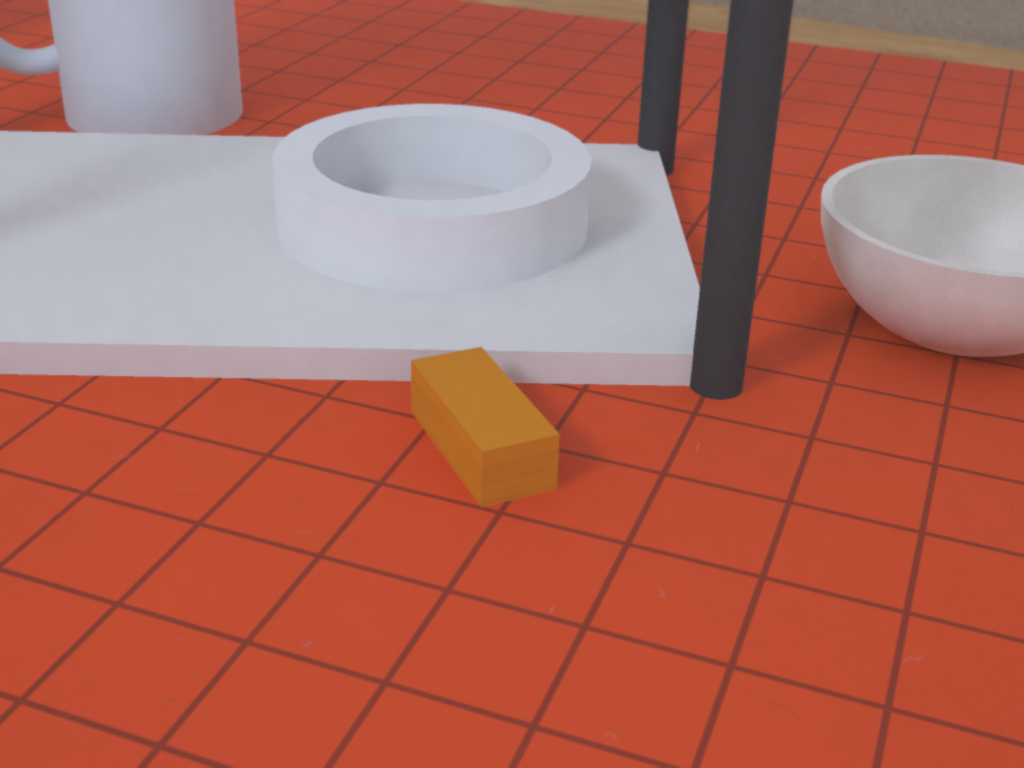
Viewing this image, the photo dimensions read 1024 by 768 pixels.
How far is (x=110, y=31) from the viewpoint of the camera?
50.2 centimetres

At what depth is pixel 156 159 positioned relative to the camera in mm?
480

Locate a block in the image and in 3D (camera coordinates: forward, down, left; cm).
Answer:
(484, 426), at (31.8, 1.0, 0.7)

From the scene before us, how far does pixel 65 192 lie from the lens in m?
0.451

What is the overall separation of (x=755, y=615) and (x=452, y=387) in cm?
9.6

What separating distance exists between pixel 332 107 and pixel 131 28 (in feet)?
0.311

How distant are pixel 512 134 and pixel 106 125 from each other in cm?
17.5

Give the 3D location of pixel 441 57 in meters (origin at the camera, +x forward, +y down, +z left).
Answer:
(0.634, -0.155, 0.034)

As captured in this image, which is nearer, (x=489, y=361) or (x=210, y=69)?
(x=489, y=361)

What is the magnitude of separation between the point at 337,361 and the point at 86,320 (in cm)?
7.2

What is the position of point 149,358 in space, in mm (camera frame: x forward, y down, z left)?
(363, -7, 99)

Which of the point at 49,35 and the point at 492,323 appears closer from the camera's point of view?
the point at 492,323

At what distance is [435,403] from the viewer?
0.333m

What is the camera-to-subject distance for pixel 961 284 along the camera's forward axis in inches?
13.85

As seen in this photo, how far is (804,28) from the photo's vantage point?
3.325 meters

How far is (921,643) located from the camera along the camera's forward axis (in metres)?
0.278

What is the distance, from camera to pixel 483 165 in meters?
0.462

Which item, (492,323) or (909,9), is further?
(909,9)
